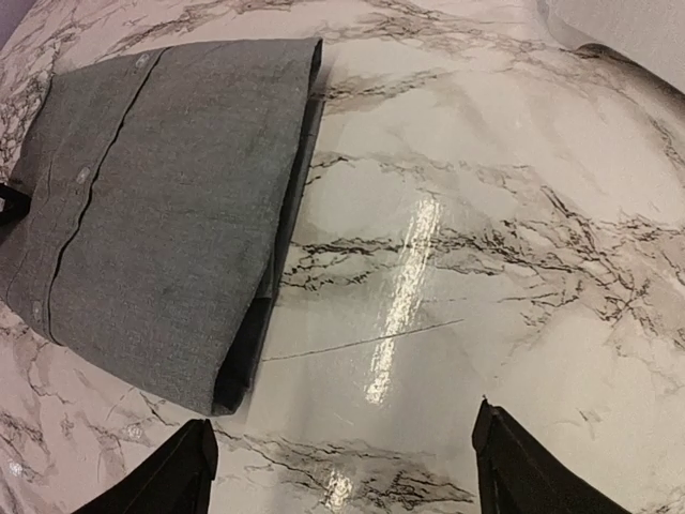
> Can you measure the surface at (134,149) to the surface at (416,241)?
166 mm
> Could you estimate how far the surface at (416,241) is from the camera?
173 mm
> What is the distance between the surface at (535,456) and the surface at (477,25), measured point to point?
242 mm
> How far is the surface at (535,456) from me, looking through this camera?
66 mm
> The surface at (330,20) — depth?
222 mm
